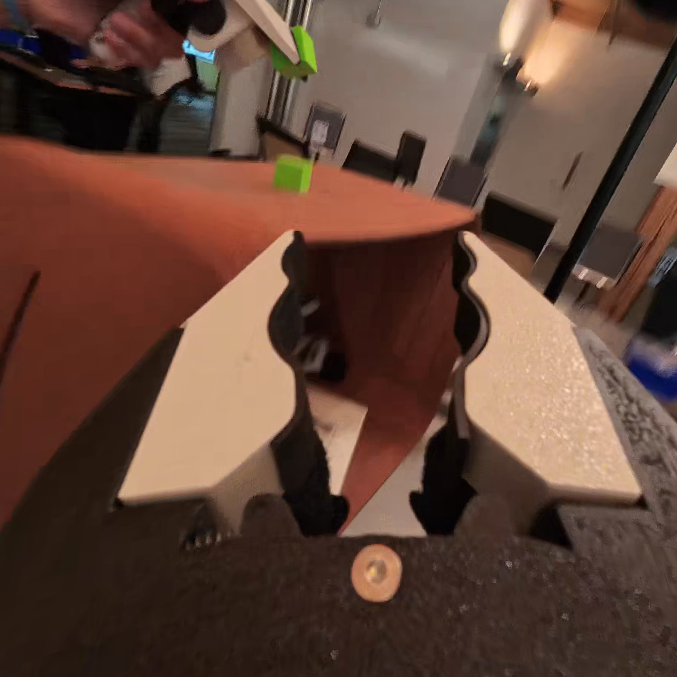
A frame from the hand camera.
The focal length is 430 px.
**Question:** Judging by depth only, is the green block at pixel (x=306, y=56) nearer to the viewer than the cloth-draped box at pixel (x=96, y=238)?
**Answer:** no

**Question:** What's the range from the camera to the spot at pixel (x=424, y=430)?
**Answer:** 0.604 m

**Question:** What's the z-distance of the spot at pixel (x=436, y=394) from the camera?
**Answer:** 0.597 m

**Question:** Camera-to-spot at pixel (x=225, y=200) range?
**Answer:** 0.257 m

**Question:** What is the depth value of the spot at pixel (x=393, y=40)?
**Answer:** 4.320 m

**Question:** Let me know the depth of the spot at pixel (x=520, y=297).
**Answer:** 0.096 m

